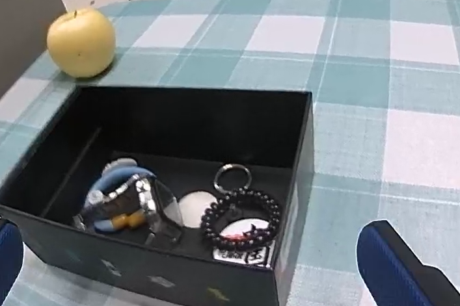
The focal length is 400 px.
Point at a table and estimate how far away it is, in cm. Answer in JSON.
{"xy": [441, 177], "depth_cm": 23.9}
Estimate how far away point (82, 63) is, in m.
0.412
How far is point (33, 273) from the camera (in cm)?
25.7
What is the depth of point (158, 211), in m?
0.230
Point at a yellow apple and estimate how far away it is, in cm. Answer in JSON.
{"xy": [81, 41], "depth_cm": 40.0}
